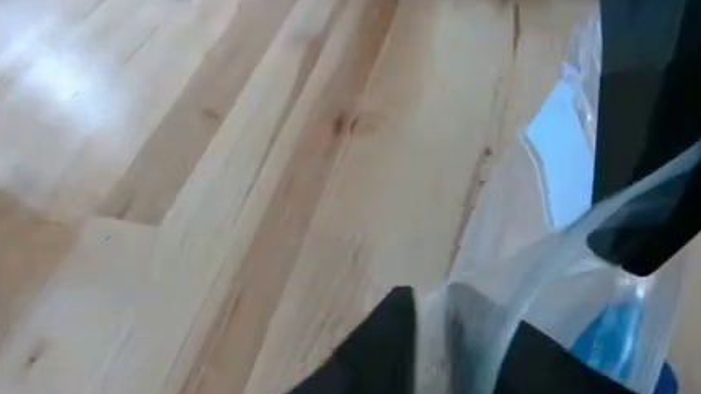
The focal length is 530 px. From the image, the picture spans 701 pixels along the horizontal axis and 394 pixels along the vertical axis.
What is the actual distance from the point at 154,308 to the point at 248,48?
230 millimetres

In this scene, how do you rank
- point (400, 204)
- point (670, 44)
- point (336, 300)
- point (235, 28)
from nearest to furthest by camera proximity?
point (670, 44) < point (336, 300) < point (400, 204) < point (235, 28)

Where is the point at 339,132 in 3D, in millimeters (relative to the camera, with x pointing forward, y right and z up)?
(355, -6, 43)

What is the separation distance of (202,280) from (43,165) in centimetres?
15.5

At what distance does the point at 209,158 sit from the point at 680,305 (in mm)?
285

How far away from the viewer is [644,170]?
3.58 inches

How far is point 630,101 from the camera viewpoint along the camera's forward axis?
0.293ft

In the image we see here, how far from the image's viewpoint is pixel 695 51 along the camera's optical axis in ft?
0.270

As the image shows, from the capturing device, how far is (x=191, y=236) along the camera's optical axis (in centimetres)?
30.9

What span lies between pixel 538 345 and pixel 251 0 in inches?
17.98

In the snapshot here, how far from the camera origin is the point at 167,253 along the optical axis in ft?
0.996

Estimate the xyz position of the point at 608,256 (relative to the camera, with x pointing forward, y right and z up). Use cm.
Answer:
(9.7, 4.9, -1.1)

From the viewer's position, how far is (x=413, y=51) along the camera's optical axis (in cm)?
40.7

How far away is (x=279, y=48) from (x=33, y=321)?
25.7 centimetres

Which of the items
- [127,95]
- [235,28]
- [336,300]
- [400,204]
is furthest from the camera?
[235,28]

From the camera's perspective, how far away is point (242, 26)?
0.446m

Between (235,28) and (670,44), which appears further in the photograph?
(235,28)

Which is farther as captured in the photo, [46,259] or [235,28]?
[235,28]

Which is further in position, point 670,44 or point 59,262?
point 59,262

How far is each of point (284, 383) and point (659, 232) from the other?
196mm

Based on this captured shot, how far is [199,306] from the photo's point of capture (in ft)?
0.915

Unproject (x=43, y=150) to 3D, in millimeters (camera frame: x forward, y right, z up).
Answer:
(367, -208, 31)

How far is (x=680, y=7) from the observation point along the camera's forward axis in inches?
3.18
